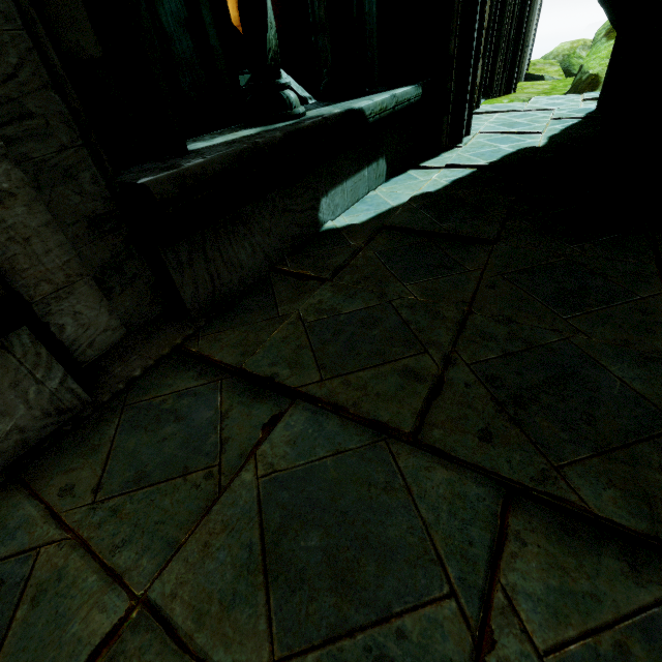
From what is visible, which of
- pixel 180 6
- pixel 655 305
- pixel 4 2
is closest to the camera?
pixel 4 2

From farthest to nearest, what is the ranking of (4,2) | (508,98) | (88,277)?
(508,98)
(88,277)
(4,2)

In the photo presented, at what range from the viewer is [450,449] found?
109 centimetres

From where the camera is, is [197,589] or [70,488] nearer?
[197,589]

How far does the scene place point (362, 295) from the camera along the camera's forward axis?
179cm

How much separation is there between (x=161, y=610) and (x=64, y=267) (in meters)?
1.23

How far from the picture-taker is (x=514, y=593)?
83 centimetres

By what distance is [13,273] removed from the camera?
116cm

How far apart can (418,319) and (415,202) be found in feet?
5.21

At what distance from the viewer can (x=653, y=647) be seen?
73 cm

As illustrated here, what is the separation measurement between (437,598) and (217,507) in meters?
0.67

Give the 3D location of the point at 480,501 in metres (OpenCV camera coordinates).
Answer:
(0.44, 0.50, 0.97)

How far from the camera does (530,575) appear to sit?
850 mm

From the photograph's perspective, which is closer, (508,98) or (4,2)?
(4,2)

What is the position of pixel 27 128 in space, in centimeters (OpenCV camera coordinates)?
(-102, -68, 111)

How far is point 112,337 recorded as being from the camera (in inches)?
59.8

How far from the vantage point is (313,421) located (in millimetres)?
1253

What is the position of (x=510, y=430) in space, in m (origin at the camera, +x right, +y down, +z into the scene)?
(0.60, 0.34, 1.11)

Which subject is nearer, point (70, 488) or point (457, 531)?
point (457, 531)

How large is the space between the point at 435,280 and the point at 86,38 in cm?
186

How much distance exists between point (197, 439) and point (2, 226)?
0.98 m

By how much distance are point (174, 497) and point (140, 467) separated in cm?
21

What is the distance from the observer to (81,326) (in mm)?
1393
